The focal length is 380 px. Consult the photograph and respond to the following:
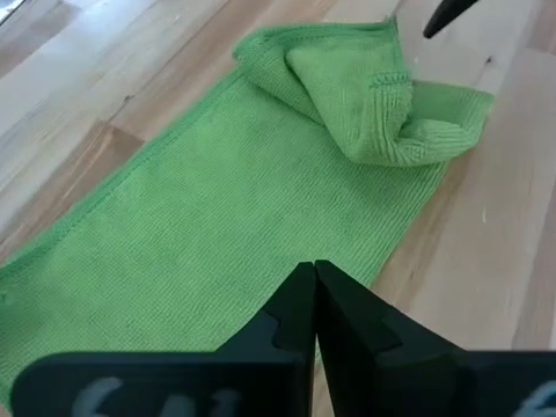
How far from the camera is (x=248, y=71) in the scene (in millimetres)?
226

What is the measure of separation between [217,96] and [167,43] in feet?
0.234

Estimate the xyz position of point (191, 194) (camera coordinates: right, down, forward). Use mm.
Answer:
(-48, -8, 211)

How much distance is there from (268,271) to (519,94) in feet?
0.644

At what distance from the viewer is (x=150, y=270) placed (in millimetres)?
189

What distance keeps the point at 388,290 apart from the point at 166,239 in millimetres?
116

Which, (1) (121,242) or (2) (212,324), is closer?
(2) (212,324)

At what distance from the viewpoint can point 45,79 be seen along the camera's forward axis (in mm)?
264

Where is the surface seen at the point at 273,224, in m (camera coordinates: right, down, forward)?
(-0.002, 0.008, 0.199)

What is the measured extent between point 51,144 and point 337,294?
227mm

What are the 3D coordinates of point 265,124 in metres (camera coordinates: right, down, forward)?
(-0.008, -0.052, 0.234)

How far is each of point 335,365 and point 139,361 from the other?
5.7 centimetres

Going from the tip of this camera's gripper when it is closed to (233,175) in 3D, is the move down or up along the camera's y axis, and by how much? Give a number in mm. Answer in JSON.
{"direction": "up", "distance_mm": 39}

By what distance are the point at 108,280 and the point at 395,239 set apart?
0.147 meters

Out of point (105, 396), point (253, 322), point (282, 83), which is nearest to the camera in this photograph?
point (105, 396)

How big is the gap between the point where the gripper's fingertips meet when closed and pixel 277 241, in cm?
8.5

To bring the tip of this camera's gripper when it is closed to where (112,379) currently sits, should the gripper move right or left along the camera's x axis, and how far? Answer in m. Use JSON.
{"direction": "left", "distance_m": 0.025}

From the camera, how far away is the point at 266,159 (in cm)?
22.0

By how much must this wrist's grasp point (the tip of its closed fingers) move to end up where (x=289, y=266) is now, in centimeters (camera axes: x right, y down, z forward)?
(-0.4, 0.9, 7.7)

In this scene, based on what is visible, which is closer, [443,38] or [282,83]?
[282,83]

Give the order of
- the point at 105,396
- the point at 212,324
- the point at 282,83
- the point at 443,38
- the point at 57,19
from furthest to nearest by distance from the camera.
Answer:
the point at 57,19 → the point at 443,38 → the point at 282,83 → the point at 212,324 → the point at 105,396

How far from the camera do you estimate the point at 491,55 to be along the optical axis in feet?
0.842

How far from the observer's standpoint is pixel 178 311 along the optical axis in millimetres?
178

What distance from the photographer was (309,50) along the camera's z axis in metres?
0.217

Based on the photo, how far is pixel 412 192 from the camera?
0.670ft

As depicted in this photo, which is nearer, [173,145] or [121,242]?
[121,242]

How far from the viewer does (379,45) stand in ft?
0.704
